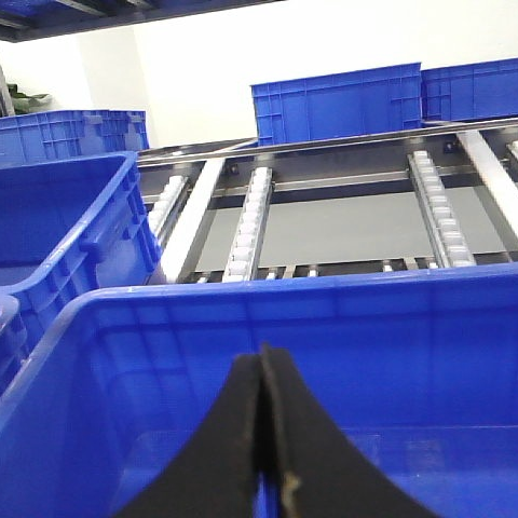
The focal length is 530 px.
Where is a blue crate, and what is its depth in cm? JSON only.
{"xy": [378, 99], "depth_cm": 138.0}
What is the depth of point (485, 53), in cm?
195.1
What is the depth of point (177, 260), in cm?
75.4
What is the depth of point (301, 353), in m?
0.435
